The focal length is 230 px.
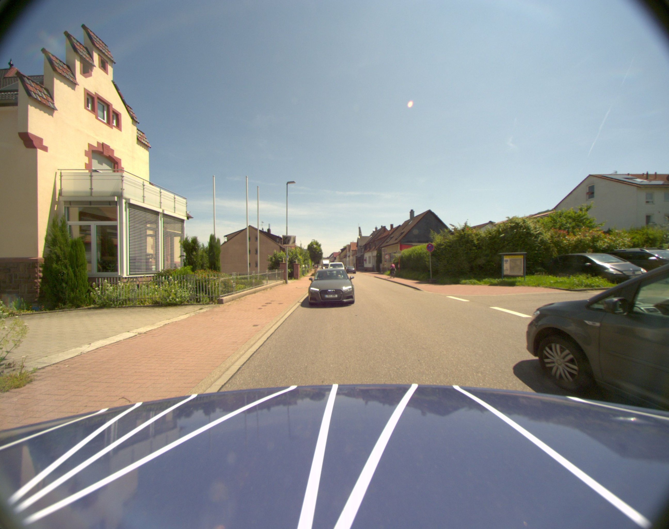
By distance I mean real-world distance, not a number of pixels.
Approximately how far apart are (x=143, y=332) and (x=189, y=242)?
6.40 metres

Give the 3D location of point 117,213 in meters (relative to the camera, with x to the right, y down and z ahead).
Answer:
(-10.75, -2.65, 11.54)

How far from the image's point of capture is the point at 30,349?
471 centimetres

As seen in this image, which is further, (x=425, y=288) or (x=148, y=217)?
(x=425, y=288)

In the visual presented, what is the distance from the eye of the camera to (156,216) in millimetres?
11942

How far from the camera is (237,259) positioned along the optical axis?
50761 millimetres

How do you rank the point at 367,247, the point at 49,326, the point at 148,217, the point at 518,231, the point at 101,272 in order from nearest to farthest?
the point at 49,326, the point at 101,272, the point at 148,217, the point at 518,231, the point at 367,247

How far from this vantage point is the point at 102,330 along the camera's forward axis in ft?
20.1

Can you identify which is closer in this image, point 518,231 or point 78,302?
point 78,302

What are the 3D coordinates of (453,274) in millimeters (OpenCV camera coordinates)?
(8358, 541, 16637)

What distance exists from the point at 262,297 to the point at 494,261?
14578mm

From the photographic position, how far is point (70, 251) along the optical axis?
347 inches

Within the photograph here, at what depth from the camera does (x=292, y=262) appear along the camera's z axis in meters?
26.1

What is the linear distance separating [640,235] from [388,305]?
19233 millimetres

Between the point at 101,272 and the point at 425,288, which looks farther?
the point at 425,288

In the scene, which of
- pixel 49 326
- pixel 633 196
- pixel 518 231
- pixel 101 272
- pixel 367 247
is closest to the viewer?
pixel 49 326

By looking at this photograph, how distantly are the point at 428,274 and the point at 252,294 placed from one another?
13638 millimetres

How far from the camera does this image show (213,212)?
562 inches

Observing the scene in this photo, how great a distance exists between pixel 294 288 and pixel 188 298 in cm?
773

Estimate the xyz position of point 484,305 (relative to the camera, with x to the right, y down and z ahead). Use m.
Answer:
(5.78, 1.47, 9.10)

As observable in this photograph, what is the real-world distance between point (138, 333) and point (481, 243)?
1768 centimetres

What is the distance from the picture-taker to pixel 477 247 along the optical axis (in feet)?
51.4

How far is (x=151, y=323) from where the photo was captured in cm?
674
